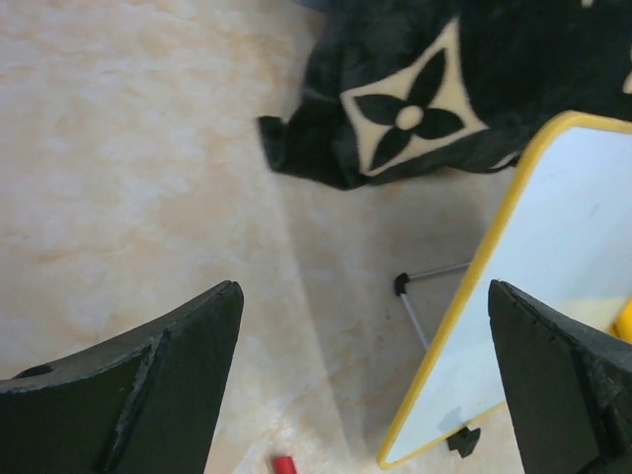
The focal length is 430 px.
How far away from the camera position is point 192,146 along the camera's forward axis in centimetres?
37.2

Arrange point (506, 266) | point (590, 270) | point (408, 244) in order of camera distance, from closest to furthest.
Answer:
point (506, 266), point (590, 270), point (408, 244)

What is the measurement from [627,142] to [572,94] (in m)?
0.254

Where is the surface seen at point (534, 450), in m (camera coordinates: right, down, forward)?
(0.054, 0.053, 0.099)

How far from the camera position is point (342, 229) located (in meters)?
0.416

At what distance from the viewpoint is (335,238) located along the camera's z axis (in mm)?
407

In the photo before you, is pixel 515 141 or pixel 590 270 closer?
pixel 590 270

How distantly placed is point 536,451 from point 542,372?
0.021 meters

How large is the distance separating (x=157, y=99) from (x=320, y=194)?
0.534 feet

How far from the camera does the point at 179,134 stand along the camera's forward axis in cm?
37.1

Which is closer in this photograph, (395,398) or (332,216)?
(395,398)

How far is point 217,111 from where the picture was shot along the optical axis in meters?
0.400

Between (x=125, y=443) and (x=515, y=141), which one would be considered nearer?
(x=125, y=443)

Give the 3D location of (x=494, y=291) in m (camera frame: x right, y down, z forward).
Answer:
(0.058, 0.018, 0.133)

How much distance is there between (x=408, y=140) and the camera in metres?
0.388

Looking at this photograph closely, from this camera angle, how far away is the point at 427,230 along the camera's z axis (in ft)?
1.564

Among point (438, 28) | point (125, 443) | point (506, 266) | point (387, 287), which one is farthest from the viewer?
point (387, 287)

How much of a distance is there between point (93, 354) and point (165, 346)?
14 millimetres

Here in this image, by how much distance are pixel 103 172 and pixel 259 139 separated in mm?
137

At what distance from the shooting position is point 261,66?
450mm

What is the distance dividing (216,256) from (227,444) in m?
0.136

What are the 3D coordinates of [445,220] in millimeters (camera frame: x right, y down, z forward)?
(156, -20, 499)

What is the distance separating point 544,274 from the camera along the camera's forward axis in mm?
266
